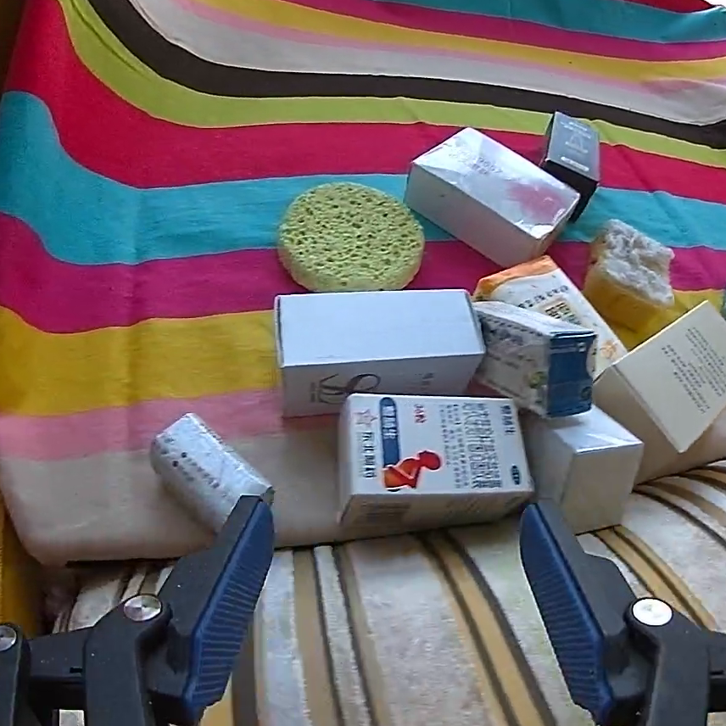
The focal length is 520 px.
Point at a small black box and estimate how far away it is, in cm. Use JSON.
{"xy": [573, 149], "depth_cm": 31.9}
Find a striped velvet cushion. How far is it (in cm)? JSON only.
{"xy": [488, 675], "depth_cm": 13.1}
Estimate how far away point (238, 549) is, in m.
0.10
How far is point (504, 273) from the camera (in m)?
0.26
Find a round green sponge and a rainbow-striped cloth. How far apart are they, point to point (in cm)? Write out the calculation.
Round green sponge: at (349, 238), depth ≈ 26.9 cm
Rainbow-striped cloth: at (200, 141), depth ≈ 31.4 cm
Difference across the image ≈ 13.8 cm
Depth difference = 31.4 - 26.9 = 4.5 cm
Straight-line distance = √(difference across the image² + depth difference²) = √(13.8² + 4.5²) = 14.5 cm
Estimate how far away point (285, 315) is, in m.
0.20
